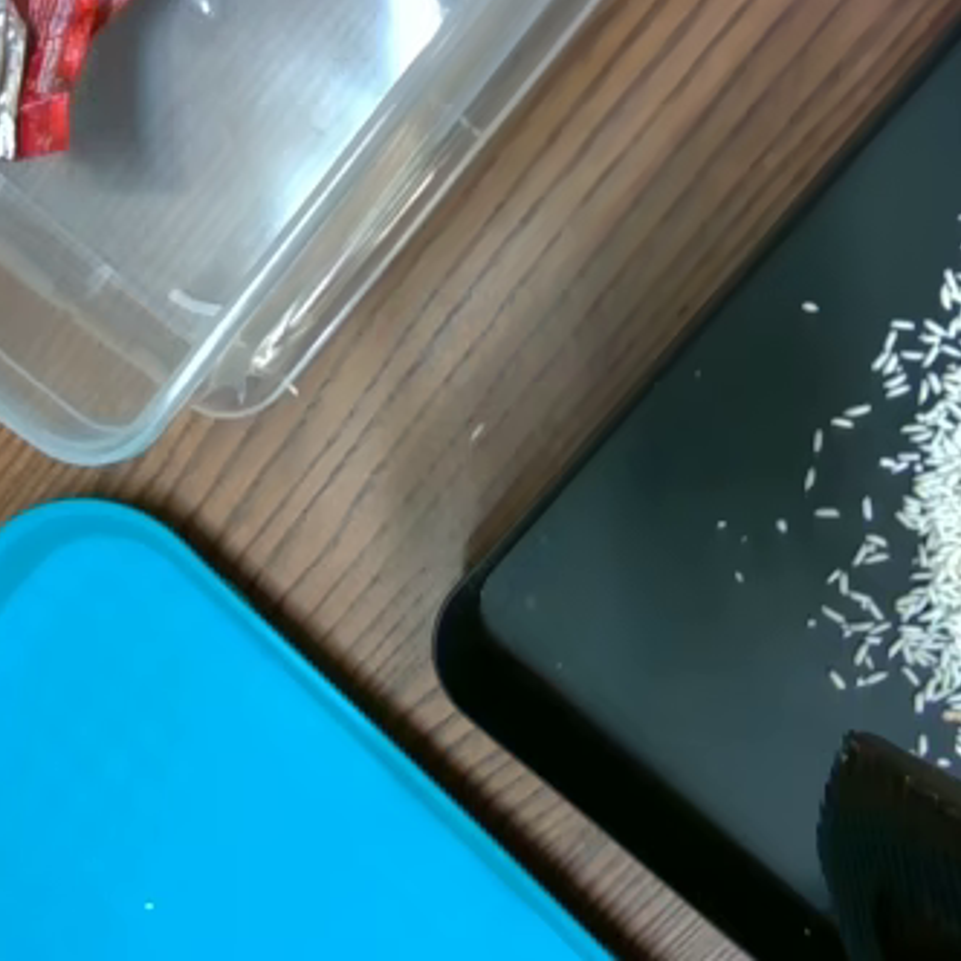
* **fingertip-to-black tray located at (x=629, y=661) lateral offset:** 7.9 centimeters right
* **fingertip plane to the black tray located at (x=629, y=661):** 16.1 centimeters
